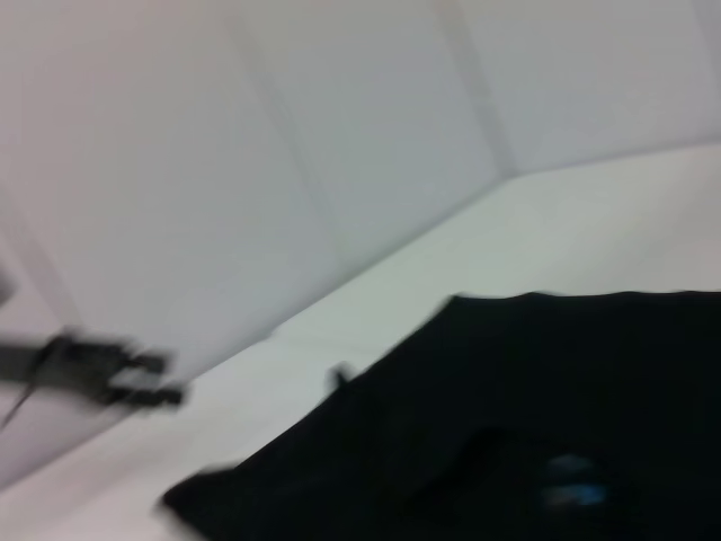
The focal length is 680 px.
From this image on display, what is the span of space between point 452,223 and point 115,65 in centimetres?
56.2

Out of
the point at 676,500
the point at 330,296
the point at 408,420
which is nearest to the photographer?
the point at 676,500

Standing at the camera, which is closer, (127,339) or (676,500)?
(676,500)

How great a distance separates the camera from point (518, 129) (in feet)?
3.850

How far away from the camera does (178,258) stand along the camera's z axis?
86.4 centimetres

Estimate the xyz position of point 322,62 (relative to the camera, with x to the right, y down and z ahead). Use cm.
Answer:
(-6.6, -30.8, 100.7)

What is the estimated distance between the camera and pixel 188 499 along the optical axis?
22.23 inches

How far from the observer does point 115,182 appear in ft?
2.670

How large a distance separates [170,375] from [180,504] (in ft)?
1.036

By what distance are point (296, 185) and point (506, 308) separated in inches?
15.75

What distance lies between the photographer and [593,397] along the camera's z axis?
493 mm

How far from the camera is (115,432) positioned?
2.619 feet

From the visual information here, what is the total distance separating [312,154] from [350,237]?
5.40 inches

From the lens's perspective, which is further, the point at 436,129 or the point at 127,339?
the point at 436,129

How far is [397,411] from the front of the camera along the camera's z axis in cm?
58.1

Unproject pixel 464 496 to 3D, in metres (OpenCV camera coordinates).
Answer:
(0.062, 0.144, 0.440)

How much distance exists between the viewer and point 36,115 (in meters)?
0.757

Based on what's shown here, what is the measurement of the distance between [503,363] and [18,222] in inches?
21.11

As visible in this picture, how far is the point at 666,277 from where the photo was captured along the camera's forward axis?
0.626 m

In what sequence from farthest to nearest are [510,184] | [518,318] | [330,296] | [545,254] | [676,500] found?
[510,184]
[330,296]
[545,254]
[518,318]
[676,500]

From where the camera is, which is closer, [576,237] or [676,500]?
[676,500]

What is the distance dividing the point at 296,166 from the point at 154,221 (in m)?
0.227

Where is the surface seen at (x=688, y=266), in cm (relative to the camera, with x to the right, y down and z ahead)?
(29.3, -0.5, 63.0)
